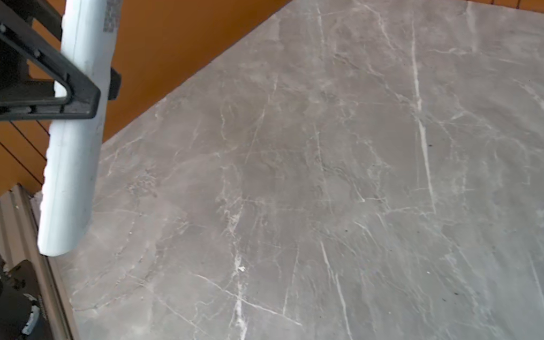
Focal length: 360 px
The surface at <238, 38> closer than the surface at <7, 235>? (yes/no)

No

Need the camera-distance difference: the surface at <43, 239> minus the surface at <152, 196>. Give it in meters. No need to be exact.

Around -0.32 metres

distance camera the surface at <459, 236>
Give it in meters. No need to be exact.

Around 0.37 metres

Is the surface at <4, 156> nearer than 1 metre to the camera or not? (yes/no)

Yes

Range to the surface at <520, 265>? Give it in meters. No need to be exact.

Around 0.34 metres

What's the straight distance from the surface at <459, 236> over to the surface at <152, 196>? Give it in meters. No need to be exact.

Around 0.38 metres

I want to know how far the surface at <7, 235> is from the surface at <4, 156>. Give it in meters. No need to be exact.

Around 0.15 metres

